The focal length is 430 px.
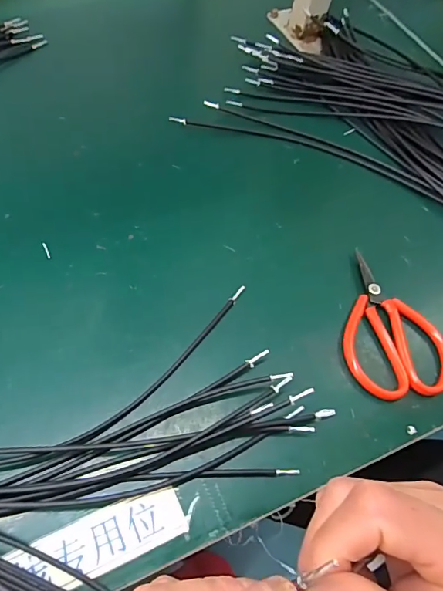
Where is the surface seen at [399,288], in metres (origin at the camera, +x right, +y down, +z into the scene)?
(0.149, -0.005, 0.390)

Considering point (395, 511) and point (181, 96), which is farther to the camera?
point (181, 96)

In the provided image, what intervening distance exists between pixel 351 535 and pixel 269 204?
308 mm

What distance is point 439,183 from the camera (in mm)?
446

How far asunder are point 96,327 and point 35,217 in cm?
12.0

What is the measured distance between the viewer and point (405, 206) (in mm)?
427

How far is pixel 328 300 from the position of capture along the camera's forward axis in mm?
367

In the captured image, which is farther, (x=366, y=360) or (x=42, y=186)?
(x=42, y=186)

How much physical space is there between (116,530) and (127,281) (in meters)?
0.180

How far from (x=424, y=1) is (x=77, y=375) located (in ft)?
2.371

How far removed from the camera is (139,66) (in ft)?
1.583

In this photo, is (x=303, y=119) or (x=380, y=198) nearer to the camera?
(x=380, y=198)

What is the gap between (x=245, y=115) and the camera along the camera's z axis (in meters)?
0.464

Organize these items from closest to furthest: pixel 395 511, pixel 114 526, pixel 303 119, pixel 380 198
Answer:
pixel 395 511
pixel 114 526
pixel 380 198
pixel 303 119

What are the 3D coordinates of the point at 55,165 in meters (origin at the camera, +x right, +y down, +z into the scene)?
(-0.158, -0.123, 0.394)

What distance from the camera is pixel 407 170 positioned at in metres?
0.452

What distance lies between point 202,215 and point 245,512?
0.241m

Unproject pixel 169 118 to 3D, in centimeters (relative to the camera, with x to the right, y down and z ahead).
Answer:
(-5.5, -17.9, 43.6)

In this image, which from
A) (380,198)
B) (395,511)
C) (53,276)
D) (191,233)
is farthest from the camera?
(380,198)

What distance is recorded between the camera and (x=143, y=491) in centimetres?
26.6

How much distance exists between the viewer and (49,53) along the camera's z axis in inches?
18.77

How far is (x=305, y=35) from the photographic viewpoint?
0.550m

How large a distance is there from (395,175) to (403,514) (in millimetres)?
368
